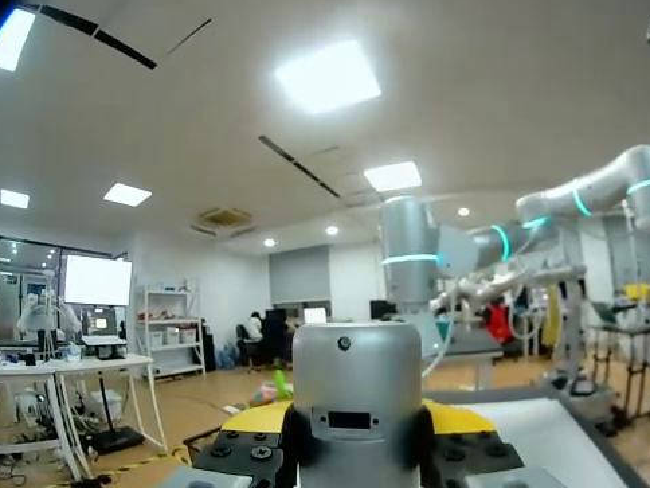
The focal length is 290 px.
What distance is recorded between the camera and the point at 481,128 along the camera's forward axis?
2327mm

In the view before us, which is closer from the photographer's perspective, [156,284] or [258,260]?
[156,284]

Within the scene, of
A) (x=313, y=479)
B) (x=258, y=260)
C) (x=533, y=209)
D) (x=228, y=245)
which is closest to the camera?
(x=313, y=479)

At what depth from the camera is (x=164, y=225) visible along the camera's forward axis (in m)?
4.430

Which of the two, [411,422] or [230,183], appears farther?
[230,183]

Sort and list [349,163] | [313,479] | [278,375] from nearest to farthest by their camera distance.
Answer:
[313,479] < [278,375] < [349,163]

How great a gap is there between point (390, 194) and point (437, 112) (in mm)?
1795

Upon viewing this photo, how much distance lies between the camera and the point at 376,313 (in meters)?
4.646

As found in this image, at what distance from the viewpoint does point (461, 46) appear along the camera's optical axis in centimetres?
144.5

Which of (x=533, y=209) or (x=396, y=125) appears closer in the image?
(x=533, y=209)

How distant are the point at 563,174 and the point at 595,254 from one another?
183.7 cm

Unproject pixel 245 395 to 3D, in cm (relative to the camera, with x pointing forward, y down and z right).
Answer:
(314.5, 186.7, -107.4)

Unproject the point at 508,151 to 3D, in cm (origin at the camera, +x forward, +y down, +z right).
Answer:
(261.2, -113.0, 199.7)

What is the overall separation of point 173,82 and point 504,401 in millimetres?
2591

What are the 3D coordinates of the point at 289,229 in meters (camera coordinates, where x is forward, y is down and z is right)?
(5.075, -0.270, -0.637)

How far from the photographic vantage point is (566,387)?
1.342 metres

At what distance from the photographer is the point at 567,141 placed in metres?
2.145

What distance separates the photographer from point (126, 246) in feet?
14.206

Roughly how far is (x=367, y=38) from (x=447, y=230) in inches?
65.67

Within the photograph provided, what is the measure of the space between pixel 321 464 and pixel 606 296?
18.333 ft

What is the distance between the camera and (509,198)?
3.695 meters

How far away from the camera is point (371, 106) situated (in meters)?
2.214

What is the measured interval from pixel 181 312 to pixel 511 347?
585.3 centimetres
